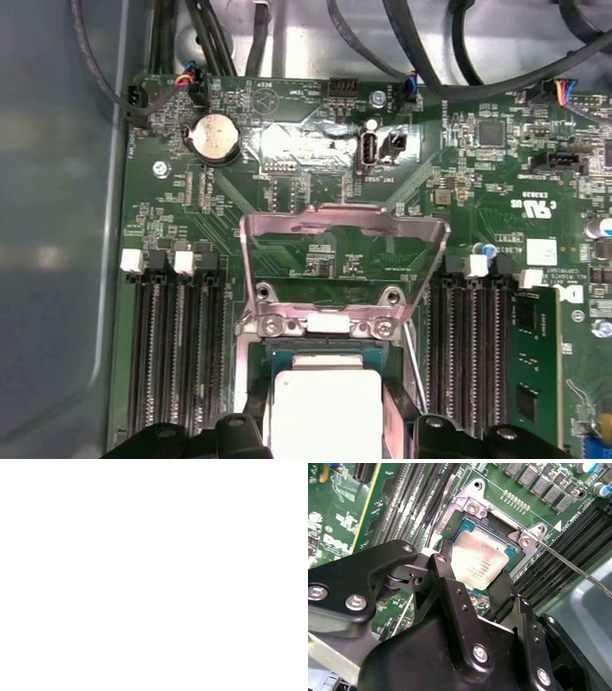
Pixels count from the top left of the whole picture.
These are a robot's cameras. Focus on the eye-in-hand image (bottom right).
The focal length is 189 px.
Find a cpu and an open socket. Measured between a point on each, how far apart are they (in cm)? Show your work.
Cpu: at (480, 560), depth ≈ 14.8 cm
Open socket: at (471, 508), depth ≈ 12.9 cm
Difference across the image ≈ 3.5 cm
Depth difference = 14.8 - 12.9 = 1.9 cm
Straight-line distance = √(difference across the image² + depth difference²) = √(3.5² + 1.9²) = 4.0 cm
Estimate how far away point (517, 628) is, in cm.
9.7
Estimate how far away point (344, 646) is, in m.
0.061
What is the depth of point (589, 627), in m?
0.143
